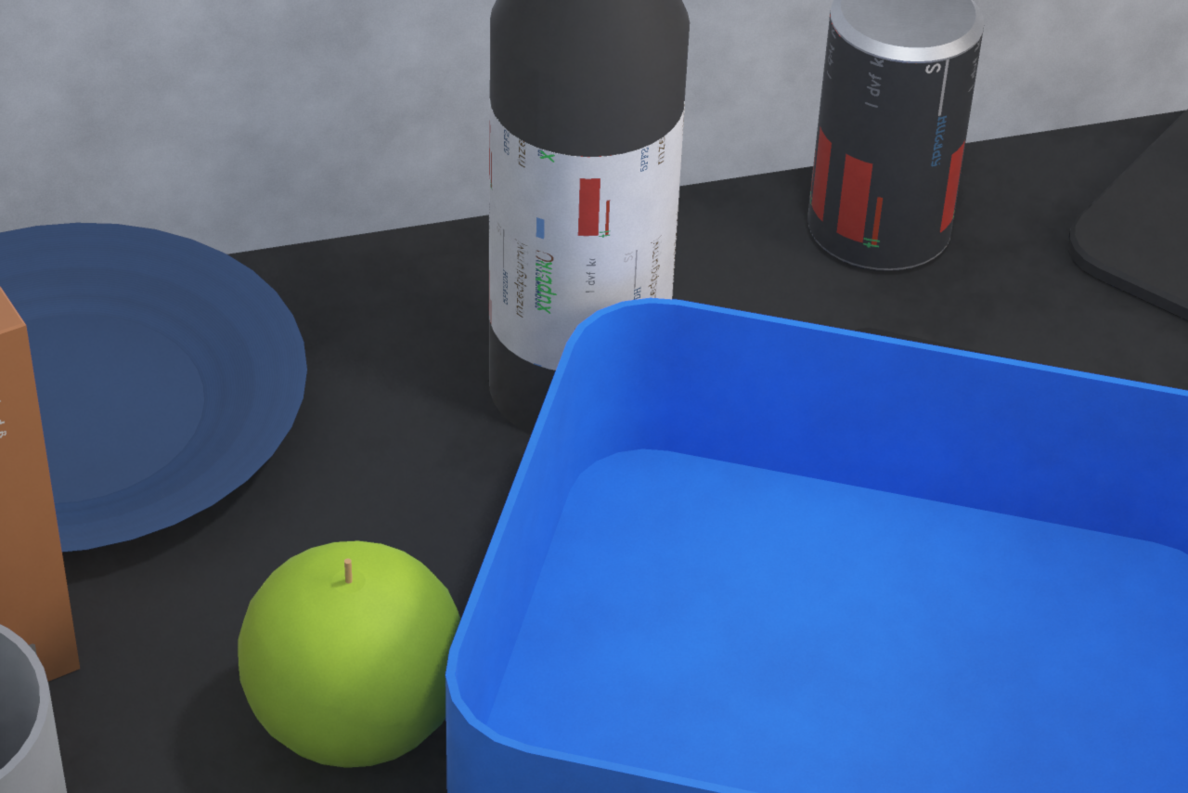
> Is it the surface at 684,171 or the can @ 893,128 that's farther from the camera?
The surface at 684,171
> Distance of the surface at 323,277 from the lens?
115.5 centimeters
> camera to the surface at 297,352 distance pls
108.7 centimeters
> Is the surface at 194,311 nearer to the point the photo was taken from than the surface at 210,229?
Yes
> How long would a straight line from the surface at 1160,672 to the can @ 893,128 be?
26.6 centimeters
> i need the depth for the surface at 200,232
143.4 centimeters
